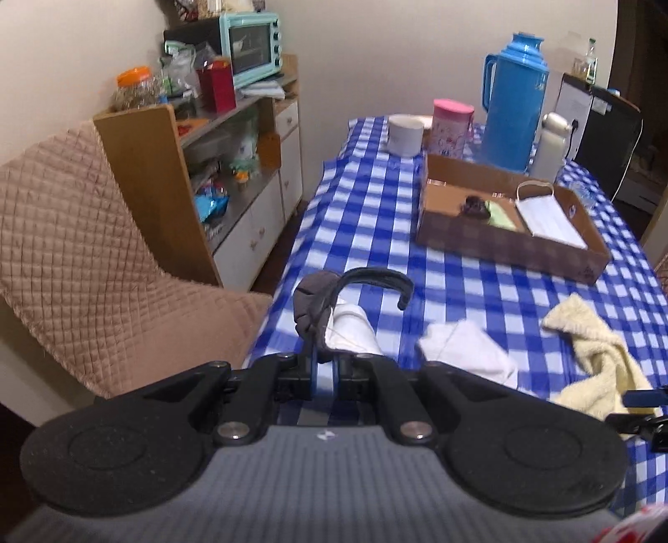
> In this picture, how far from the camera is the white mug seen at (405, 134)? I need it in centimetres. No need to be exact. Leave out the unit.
63
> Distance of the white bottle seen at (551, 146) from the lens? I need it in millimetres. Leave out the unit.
522
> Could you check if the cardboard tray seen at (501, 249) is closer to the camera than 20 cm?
no
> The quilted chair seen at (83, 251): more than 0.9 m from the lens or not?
no
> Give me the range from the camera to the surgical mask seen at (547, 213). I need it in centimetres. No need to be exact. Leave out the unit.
47
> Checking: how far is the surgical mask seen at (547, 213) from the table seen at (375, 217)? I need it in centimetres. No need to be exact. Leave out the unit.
34
